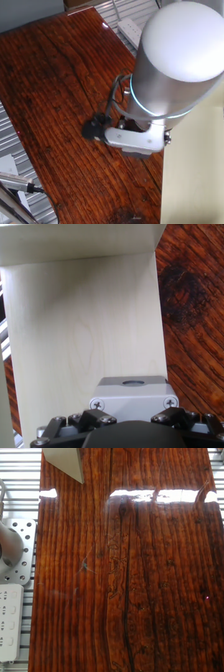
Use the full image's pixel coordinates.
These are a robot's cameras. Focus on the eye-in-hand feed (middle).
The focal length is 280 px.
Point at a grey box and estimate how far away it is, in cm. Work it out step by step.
Position in the image: (133, 397)
Endpoints: (90, 399), (177, 397)
Apparent span = sqrt((177 - 90)^2 + (399 - 397)^2) = 87 px
True span ≈ 7.3 cm
Depth = focal length * true span / apparent span = 280 * 7.3 / 87 = 23.5 cm
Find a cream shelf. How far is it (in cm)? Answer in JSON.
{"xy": [78, 330], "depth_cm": 30.7}
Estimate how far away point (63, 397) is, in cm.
31.1
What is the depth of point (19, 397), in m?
0.310
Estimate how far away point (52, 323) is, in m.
0.305
